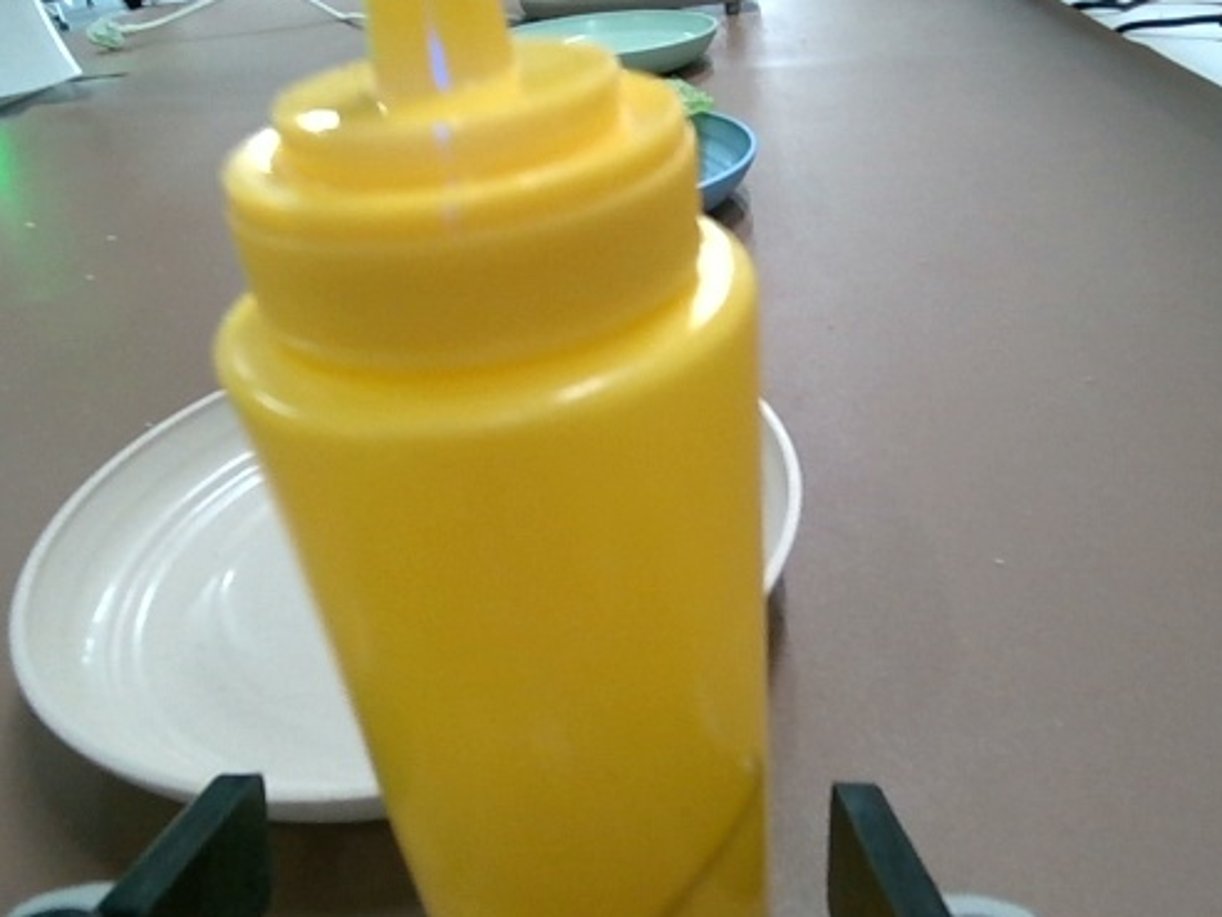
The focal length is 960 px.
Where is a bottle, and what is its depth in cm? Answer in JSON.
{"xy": [492, 343], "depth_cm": 6.6}
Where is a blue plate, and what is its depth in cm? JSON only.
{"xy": [717, 127], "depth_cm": 52.8}
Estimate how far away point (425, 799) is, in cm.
9.4
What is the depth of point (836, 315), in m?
0.377
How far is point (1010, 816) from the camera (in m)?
0.186
